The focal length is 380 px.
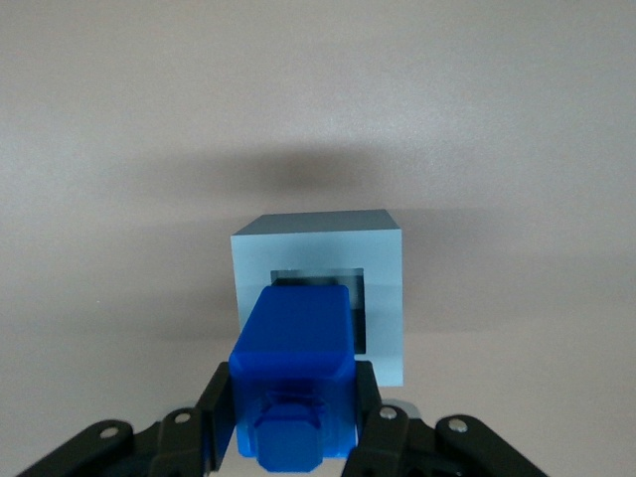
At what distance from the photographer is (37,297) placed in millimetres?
307

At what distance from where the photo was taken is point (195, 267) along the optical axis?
0.966ft

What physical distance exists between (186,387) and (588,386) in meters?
0.320

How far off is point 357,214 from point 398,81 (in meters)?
0.094

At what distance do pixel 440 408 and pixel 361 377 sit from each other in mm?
211

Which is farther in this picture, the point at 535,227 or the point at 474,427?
the point at 535,227

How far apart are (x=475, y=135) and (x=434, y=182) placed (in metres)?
0.042

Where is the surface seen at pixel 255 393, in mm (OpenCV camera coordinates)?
(-24, 55, 137)

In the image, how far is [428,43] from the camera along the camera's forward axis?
0.254 metres

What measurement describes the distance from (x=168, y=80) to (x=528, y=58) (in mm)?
246

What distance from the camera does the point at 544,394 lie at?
298 millimetres

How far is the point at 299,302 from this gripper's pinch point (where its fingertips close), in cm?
3.7

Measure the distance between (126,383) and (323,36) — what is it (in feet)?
1.023

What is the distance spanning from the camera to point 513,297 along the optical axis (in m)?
0.284

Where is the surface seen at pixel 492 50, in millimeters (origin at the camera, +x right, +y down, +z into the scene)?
(113, -126, 252)

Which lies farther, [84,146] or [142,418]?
[142,418]

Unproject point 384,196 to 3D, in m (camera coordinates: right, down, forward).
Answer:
(0.044, -0.031, 0.275)

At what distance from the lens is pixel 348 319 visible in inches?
6.54

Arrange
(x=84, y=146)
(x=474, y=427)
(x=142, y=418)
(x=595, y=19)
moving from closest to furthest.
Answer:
(x=474, y=427), (x=595, y=19), (x=84, y=146), (x=142, y=418)

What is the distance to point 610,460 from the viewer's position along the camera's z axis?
12.01 inches

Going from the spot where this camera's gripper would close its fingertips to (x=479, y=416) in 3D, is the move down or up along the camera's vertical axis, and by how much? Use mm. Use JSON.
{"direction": "down", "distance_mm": 90}

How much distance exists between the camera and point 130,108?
0.274 meters

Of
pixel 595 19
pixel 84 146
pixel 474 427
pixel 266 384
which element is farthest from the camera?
pixel 84 146

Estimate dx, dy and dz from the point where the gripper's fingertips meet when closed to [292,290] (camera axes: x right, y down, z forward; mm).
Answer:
(-6, -27, 44)

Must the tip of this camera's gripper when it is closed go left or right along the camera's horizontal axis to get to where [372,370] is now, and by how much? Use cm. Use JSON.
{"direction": "right", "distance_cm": 2.7}

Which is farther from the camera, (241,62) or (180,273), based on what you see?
(180,273)

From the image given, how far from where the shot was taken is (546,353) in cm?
29.1
